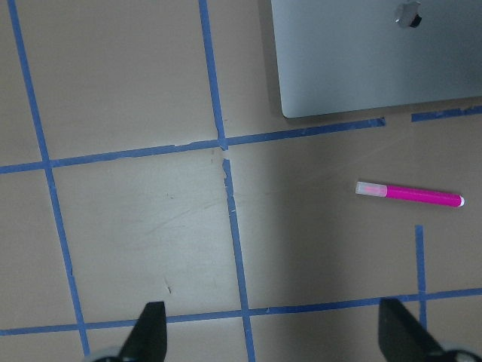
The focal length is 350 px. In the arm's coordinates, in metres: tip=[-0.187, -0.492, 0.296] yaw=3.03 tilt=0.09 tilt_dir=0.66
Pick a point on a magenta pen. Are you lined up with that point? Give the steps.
Magenta pen: at (454, 200)
Spot straight below the gripper: (266, 187)
Error right in the image ≈ 0.236 m
Error up in the image ≈ -0.014 m
Image right, in the arm's axes = (cos(yaw), sin(yaw)) = (cos(3.03), sin(3.03)) = (-0.994, 0.111)
Image up, in the arm's axes = (-sin(yaw), cos(yaw)) = (-0.111, -0.994)
Move = error right × image right + error up × image up = 0.236 × (-0.994, 0.111) + (-0.014) × (-0.111, -0.994) = (-0.233, 0.040) m
Target = tip + move = (-0.187, -0.492) + (-0.233, 0.040) = (-0.420, -0.452) m
Distance to move = √((-0.233)² + 0.040²) = 0.236 m
Lined up (within 0.02 m)? 0.236 ≥ 0.02, so no
